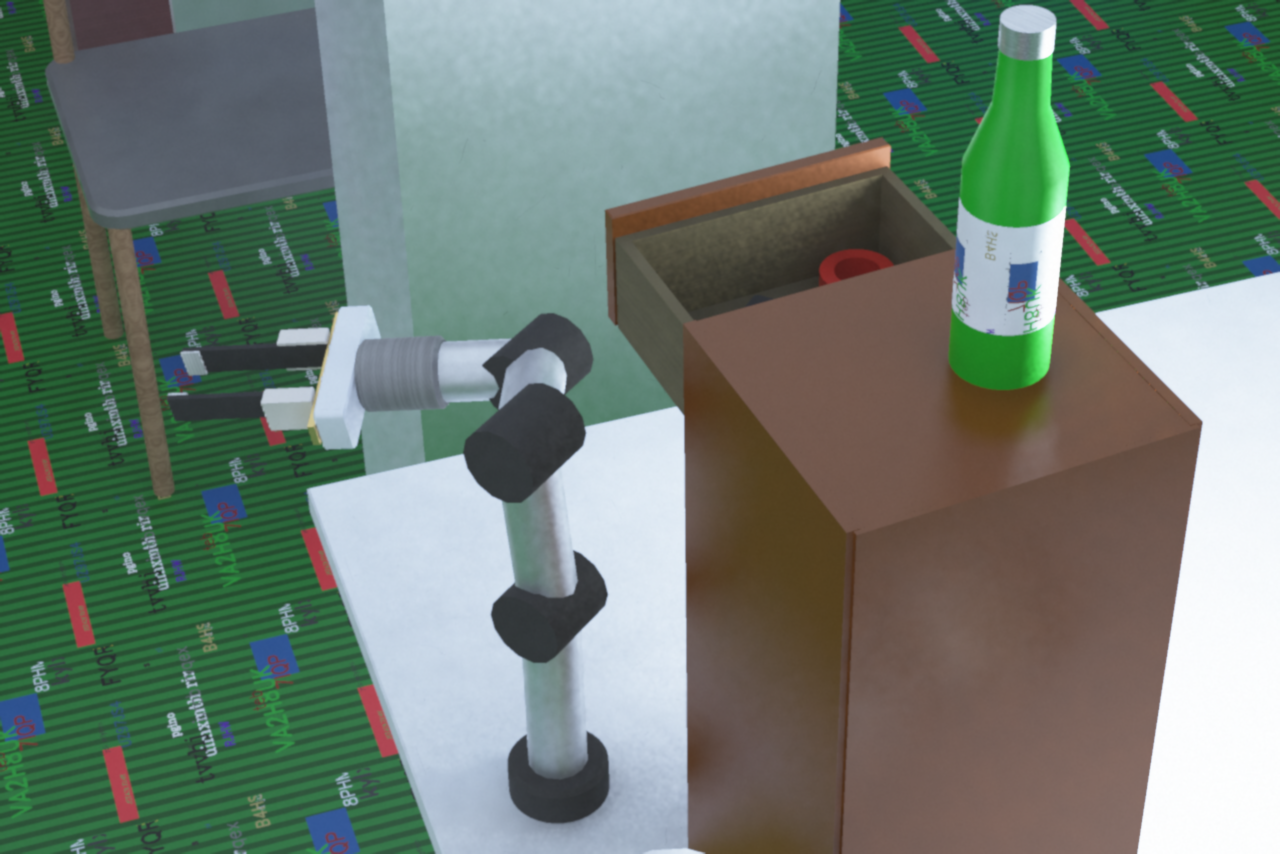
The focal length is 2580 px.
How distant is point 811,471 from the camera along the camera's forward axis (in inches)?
57.59

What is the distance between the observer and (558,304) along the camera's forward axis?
2.83m

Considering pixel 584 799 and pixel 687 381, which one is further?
pixel 584 799

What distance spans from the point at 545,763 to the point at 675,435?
0.47 m

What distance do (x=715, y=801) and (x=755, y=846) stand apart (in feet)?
0.21

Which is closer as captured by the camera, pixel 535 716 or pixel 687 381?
pixel 687 381

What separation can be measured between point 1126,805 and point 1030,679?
171 millimetres

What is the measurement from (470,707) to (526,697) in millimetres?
156

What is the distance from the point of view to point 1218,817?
1.94m

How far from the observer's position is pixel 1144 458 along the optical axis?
148.4 cm

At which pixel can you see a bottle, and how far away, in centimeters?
(1011, 217), 144.3 centimeters

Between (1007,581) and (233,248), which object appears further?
(233,248)

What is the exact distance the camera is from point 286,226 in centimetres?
397.1

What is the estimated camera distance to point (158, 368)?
145.41 inches

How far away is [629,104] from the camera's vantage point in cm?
270.7

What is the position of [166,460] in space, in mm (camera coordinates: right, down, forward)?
(-631, 45, 3438)

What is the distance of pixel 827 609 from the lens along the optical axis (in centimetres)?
147.9

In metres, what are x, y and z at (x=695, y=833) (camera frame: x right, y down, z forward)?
(0.040, 0.290, 1.841)
